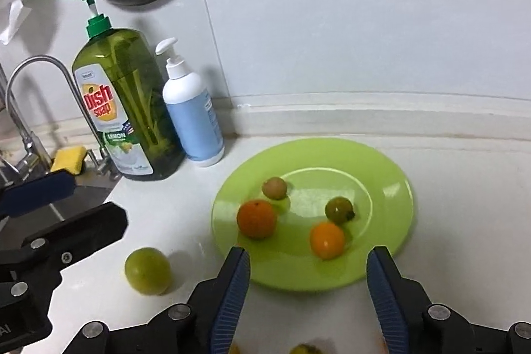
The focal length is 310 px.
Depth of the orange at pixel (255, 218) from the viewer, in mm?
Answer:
About 296 millimeters.
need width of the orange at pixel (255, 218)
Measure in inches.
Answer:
About 1.6 inches.
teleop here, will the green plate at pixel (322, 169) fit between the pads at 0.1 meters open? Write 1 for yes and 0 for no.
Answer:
0
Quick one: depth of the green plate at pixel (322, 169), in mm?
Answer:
About 386 millimeters.
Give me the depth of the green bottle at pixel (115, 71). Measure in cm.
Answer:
About 30.4 centimeters.
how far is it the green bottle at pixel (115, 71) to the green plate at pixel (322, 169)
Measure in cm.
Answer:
About 29.1 centimeters.
